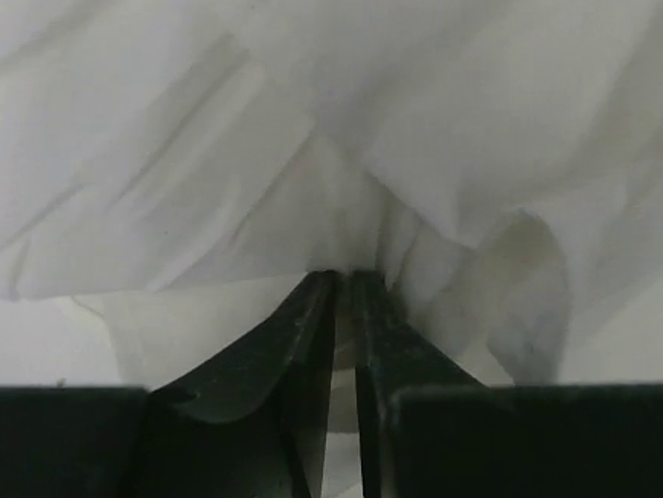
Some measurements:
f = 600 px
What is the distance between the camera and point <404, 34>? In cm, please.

12 cm, roughly.

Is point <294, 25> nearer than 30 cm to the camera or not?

yes

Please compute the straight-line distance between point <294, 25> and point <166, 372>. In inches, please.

~4 in

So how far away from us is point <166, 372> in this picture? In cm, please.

18 cm from the camera.

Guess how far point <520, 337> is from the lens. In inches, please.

Roughly 6 in from the viewpoint.

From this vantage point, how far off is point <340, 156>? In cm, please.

14 cm, roughly.

